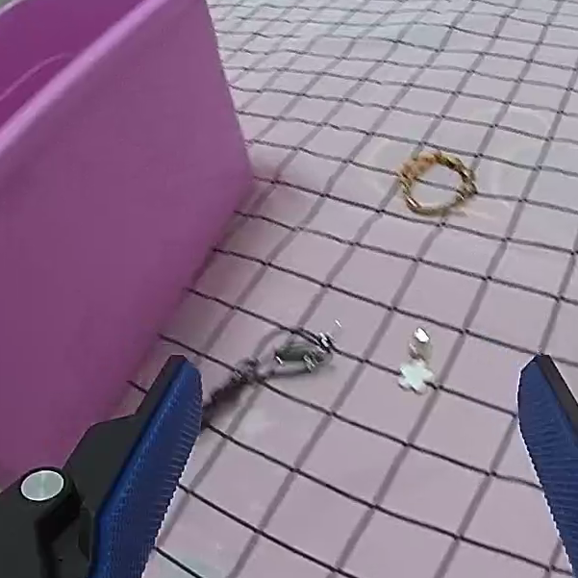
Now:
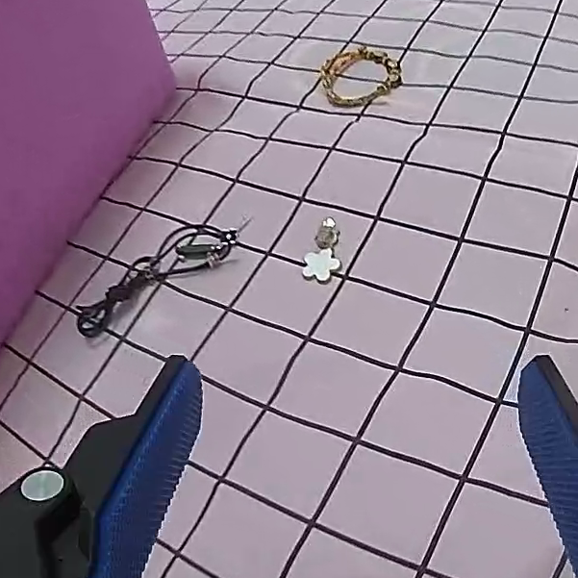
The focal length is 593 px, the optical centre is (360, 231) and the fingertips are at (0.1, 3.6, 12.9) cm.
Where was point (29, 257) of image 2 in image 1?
[122, 349]
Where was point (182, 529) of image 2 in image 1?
out of view
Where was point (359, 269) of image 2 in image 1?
[451, 381]
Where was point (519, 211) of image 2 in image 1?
out of view
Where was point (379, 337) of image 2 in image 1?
[472, 444]
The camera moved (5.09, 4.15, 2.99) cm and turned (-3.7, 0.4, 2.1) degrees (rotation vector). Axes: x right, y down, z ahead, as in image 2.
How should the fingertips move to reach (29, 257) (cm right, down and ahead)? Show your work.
Same point in image 1: (122, 349)
Lens distortion: too large to triangulate
Depth ~ 30.9 cm
Right of the camera ~ -19.5 cm
Down from the camera ~ 1.5 cm
From the fingertips = (right, down, depth) - fingertips = (-19.5, 1.5, 30.9) - (0.1, 3.6, 12.9) = (-19.6, -2.1, 18.0) cm
Would the fingertips close on that exact spot? no
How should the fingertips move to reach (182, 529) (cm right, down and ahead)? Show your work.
Same point in image 1: out of view, so can't triangulate
Depth ~ 21.9 cm
Right of the camera ~ -7.5 cm
Down from the camera ~ 12.5 cm
From the fingertips = (right, down, depth) - fingertips = (-7.5, 12.5, 21.9) - (0.1, 3.6, 12.9) = (-7.6, 8.9, 9.0) cm
Would the fingertips close on that exact spot? no
